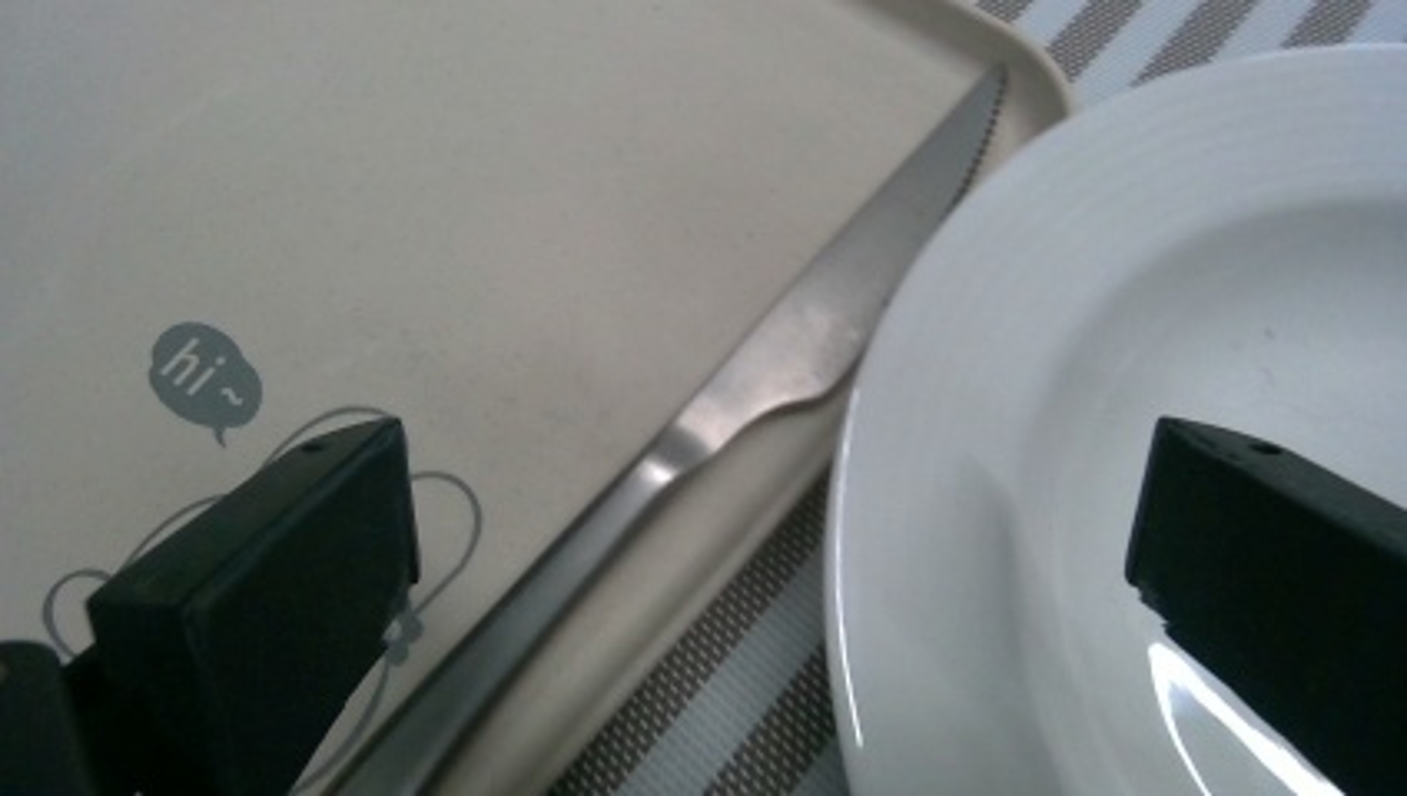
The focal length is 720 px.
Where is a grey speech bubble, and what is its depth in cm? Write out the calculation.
Position in the image: (204, 376)
Endpoints: (174, 408), (238, 345)
Apparent span = sqrt((238 - 174)^2 + (408 - 345)^2) = 90 px
True span: about 1.8 cm
Depth = focal length * true span / apparent span = 720 * 1.8 / 90 = 14.4 cm
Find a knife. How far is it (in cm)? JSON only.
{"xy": [788, 366], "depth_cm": 14.9}
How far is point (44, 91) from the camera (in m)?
0.19
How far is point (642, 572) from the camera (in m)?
0.14
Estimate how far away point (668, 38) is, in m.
0.19
